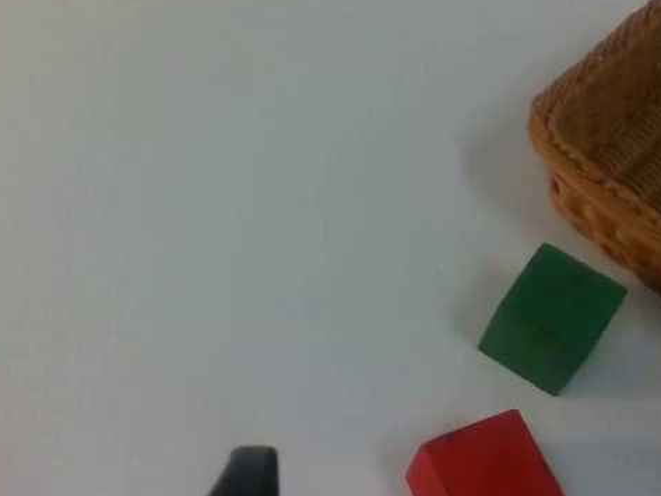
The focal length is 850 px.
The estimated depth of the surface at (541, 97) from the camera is forty-eight centimetres.
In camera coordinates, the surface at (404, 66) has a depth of fifty-nine centimetres.
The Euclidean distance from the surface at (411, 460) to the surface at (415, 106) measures twenty-four centimetres.
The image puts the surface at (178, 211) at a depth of fifty centimetres.
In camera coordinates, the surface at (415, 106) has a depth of fifty-seven centimetres.
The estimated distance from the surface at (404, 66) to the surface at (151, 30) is seventeen centimetres.
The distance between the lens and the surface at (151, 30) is fifty-nine centimetres.
